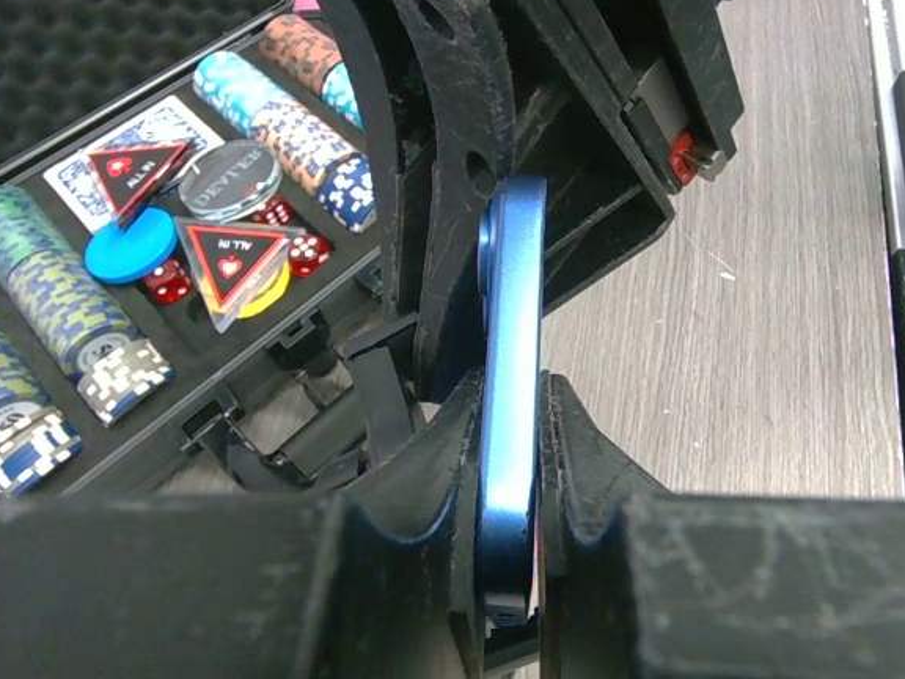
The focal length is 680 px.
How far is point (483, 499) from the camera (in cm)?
8.8
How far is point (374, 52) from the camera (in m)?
0.131
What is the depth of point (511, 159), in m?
0.120
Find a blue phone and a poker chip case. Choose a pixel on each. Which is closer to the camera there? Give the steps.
Blue phone: at (509, 266), depth ~ 10.7 cm
Poker chip case: at (38, 30), depth ~ 43.5 cm
Comparison: 10.7 < 43.5
Answer: blue phone
